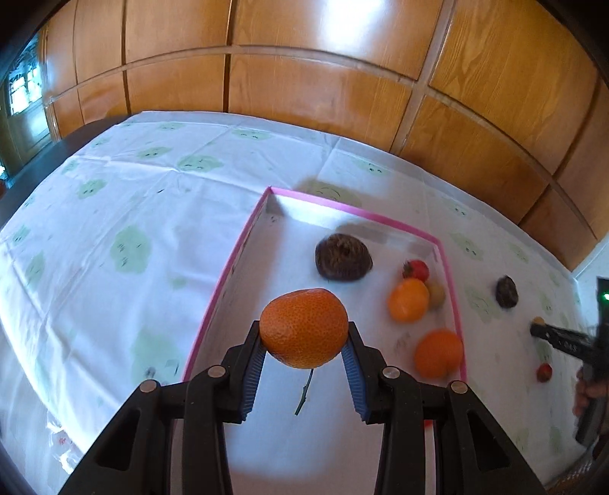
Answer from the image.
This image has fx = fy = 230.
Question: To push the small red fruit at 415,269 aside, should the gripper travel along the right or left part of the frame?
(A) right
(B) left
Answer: A

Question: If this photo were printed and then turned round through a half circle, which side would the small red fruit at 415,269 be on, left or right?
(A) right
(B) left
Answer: B

